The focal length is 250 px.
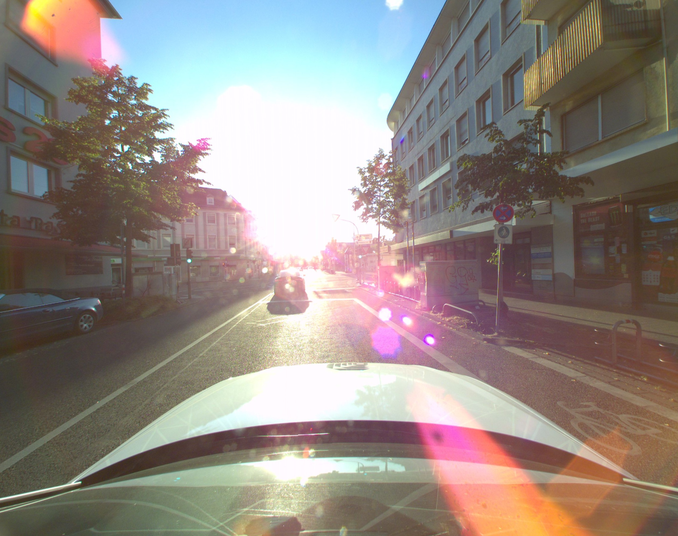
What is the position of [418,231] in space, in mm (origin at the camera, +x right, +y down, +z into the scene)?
(6115, -2809, 20720)

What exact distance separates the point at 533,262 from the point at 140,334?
13473 mm

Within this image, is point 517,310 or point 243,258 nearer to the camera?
point 517,310

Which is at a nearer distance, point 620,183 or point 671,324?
point 671,324

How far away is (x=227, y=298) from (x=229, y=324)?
8.27 metres

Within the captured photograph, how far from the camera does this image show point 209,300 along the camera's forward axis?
1434 cm

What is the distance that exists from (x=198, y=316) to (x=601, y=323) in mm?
11601

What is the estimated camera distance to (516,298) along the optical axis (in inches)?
382

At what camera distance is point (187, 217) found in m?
10.1

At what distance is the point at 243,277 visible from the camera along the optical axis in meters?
41.3

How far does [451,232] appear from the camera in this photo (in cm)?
1311

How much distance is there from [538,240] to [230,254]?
131ft

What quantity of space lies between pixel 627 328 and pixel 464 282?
162 inches

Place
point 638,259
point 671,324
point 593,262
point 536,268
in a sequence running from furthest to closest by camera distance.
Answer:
point 536,268, point 593,262, point 638,259, point 671,324

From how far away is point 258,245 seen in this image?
172 feet

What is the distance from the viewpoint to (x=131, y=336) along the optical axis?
640cm

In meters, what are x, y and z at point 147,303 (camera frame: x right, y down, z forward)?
(-7.58, 1.42, 9.80)

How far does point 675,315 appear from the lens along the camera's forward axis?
242 inches

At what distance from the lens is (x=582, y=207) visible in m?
8.32

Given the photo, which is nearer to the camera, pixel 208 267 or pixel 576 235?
pixel 576 235

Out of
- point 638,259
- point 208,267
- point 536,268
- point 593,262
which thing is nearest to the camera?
point 638,259

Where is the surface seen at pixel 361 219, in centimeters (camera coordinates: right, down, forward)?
(115, -296, 1624)

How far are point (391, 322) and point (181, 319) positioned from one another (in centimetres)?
691
